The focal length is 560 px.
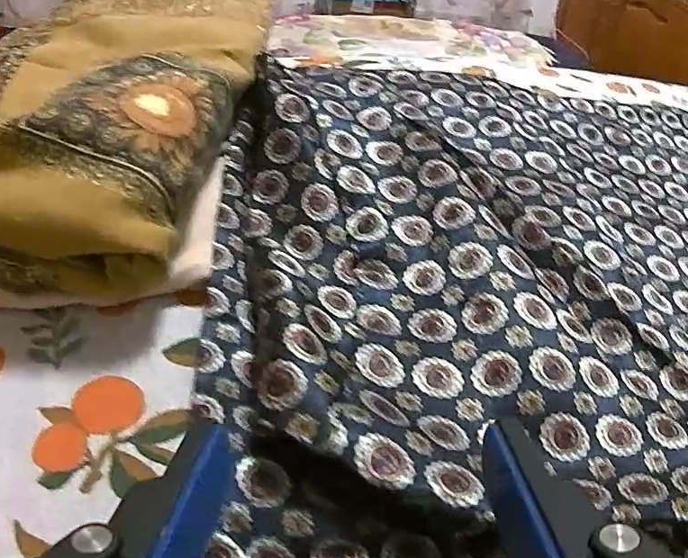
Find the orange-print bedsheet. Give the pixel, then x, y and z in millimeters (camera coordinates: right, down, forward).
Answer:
[66,436], at (-88, 49, 153)

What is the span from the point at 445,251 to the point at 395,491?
0.11 meters

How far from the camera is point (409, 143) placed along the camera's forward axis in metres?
0.26

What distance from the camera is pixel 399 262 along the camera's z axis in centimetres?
21.7

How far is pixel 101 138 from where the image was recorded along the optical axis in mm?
166

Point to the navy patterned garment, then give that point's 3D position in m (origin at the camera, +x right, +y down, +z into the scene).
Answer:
(590, 265), at (0.108, -0.006, 0.226)

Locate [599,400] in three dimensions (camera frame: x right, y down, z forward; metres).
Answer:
(0.089, 0.042, 0.174)

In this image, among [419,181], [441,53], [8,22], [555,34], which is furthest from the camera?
[555,34]

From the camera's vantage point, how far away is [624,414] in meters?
0.17

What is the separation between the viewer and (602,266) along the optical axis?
22.8 centimetres

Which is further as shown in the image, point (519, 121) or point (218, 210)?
point (519, 121)

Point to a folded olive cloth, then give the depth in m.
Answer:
[66,148], 0.161 m

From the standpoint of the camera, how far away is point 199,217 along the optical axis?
21.4 cm

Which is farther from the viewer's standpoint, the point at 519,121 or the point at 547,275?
the point at 519,121

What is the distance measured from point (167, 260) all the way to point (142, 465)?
66 mm

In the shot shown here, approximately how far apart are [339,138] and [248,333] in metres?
0.11

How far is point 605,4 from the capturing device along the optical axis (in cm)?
179.9

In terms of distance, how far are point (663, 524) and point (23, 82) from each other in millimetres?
312

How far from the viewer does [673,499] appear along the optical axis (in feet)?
0.47

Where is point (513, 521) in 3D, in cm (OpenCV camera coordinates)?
(3.0, 4.2, 8.7)
